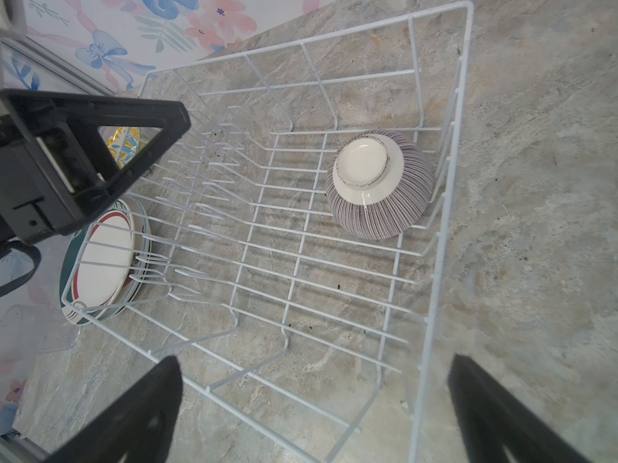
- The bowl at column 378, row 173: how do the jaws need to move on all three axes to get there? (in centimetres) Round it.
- 6 centimetres to the right / 0 centimetres up / 17 centimetres forward
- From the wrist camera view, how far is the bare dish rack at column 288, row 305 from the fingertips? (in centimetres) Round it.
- Around 24 centimetres
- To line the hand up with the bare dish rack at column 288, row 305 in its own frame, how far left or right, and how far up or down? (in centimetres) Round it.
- 3 centimetres to the left / 15 centimetres down
